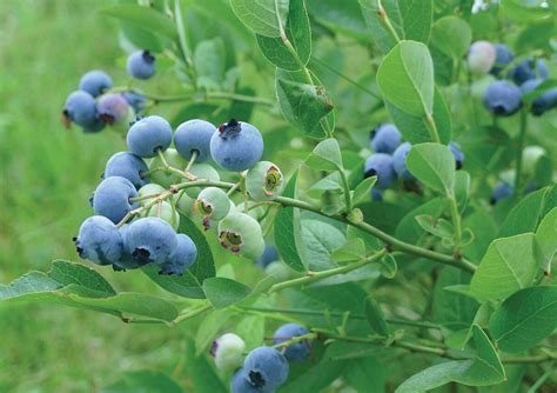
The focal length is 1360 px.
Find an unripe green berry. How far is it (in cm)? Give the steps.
Position in the image: (241, 235)
Edge pixels: (222, 219), (261, 253)
Span in the image = sqrt((261 - 222)^2 + (253 - 219)^2) = 52 px
Actual span: about 1.4 cm
Distance from the camera = focal length * actual span / span in the image = 1360 * 1.4 / 52 = 36.6 cm
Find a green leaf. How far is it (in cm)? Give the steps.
Position in the image: (289, 230)
Edge pixels: (292, 175), (293, 268)
Span in the image = sqrt((293 - 292)^2 + (268 - 175)^2) = 93 px
Actual span: about 2.9 cm
Distance from the camera = focal length * actual span / span in the image = 1360 * 2.9 / 93 = 42.4 cm
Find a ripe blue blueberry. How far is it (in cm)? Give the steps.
Position in the image: (236, 146)
Edge pixels: (210, 151), (262, 140)
Span in the image = sqrt((262 - 210)^2 + (151 - 140)^2) = 53 px
Actual span: about 1.4 cm
Distance from the camera = focal length * actual span / span in the image = 1360 * 1.4 / 53 = 35.9 cm
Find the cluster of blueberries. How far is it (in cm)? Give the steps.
Position in the image: (174, 195)
Edge pixels: (75, 240), (261, 153)
Span in the image = sqrt((261 - 75)^2 + (240 - 153)^2) = 205 px
Actual span: about 5.6 cm
Distance from the camera = focal length * actual span / span in the image = 1360 * 5.6 / 205 = 37.2 cm
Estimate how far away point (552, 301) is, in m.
0.40
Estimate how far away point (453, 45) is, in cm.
49.7
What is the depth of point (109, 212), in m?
0.37
